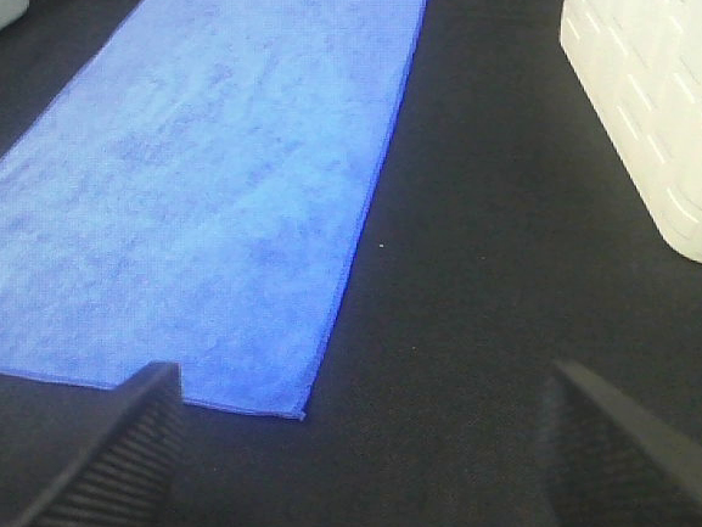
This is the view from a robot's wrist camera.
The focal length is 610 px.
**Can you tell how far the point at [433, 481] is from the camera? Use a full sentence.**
By my estimate, the point at [433, 481] is 0.342 metres from the camera.

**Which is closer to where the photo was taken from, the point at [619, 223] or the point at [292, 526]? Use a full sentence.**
Between the point at [619, 223] and the point at [292, 526], the lens is nearest to the point at [292, 526].

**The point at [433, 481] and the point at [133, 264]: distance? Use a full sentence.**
The straight-line distance between the point at [433, 481] and the point at [133, 264] is 0.265 metres.

